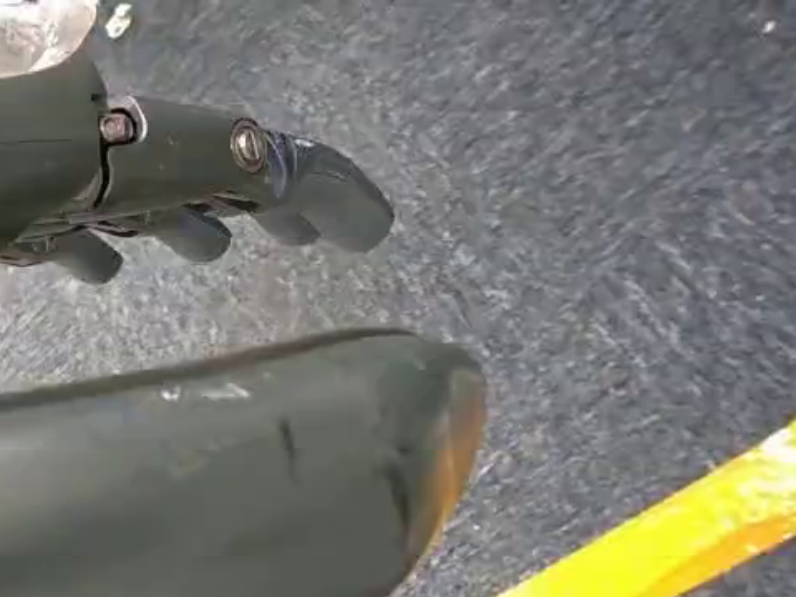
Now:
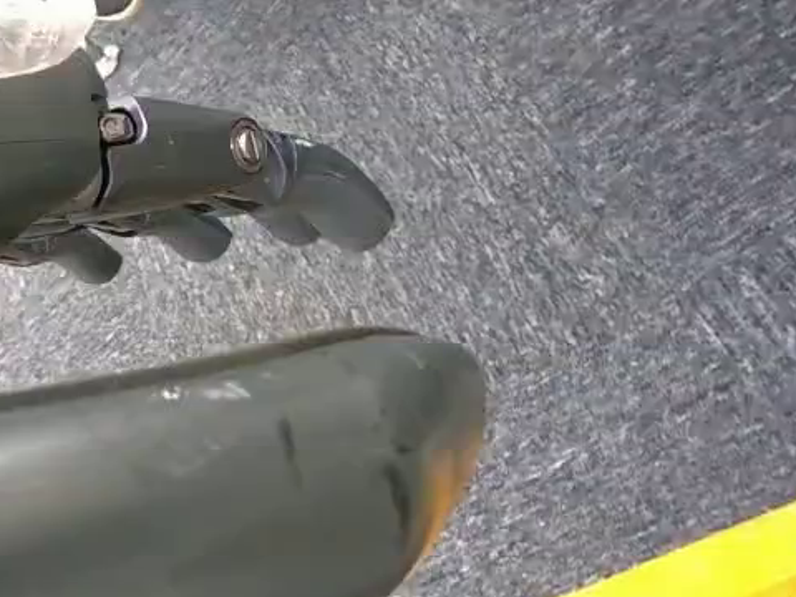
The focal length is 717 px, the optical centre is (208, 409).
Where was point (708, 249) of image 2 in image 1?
[595, 259]
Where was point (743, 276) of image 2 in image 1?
[627, 281]
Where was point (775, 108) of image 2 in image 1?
[636, 130]
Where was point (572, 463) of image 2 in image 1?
[498, 467]
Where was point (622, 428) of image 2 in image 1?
[538, 430]
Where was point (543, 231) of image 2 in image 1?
[449, 253]
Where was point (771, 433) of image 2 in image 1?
[667, 422]
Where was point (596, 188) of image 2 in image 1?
[491, 211]
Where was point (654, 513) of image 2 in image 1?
[574, 506]
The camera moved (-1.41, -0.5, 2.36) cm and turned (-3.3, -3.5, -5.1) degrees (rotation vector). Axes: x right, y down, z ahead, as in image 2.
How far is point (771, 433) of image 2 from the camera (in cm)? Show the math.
In image 1: (667, 422)
Lens distortion: too large to triangulate
Depth ~ 51.1 cm
